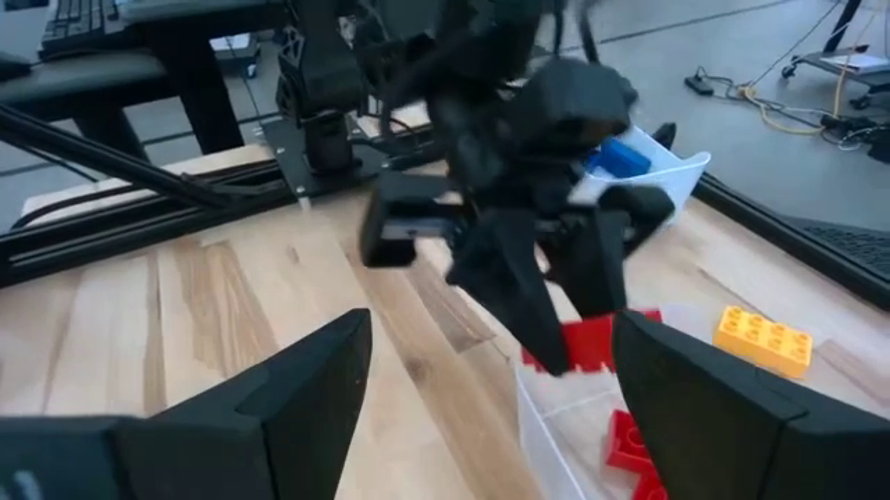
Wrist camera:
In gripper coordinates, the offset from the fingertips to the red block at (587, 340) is 2 inches right, 2 inches down and 3 inches forward.
